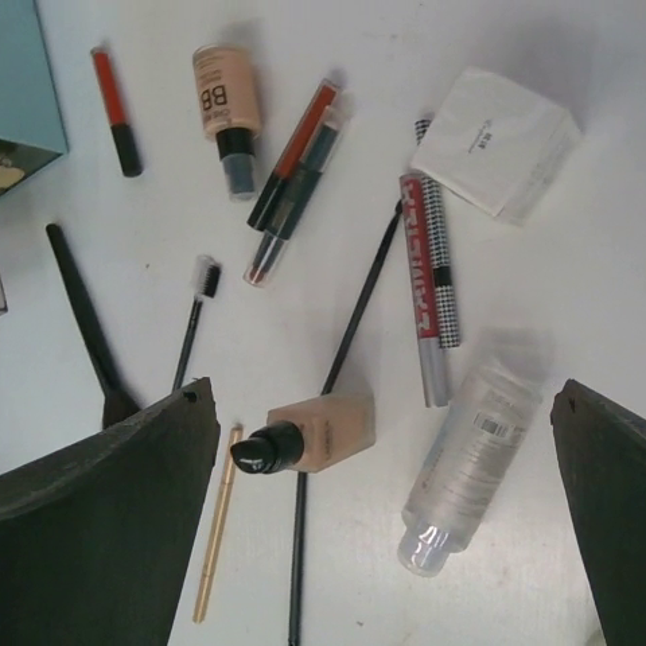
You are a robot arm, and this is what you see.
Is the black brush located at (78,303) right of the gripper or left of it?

left

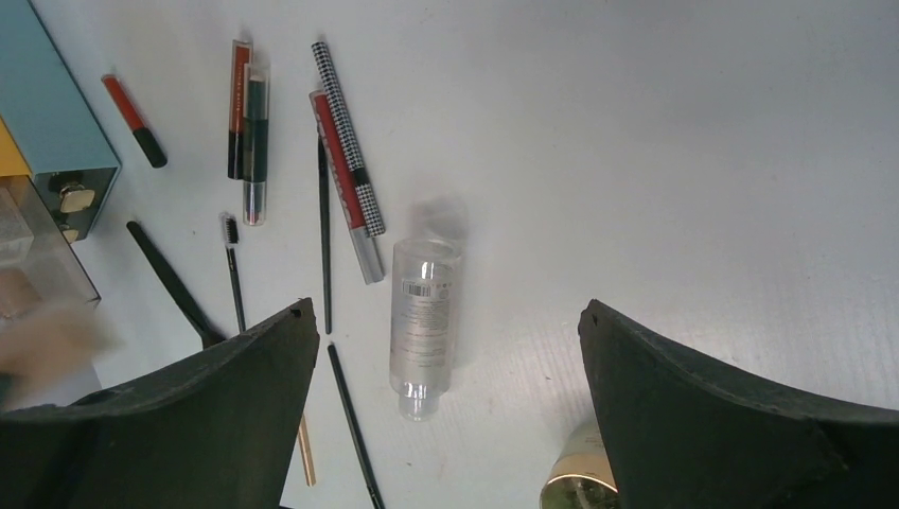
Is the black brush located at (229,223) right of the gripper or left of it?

left

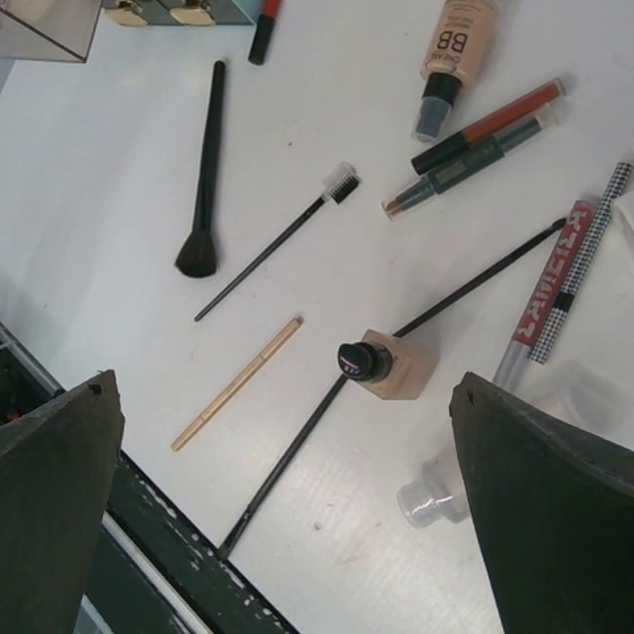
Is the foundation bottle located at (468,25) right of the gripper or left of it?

right

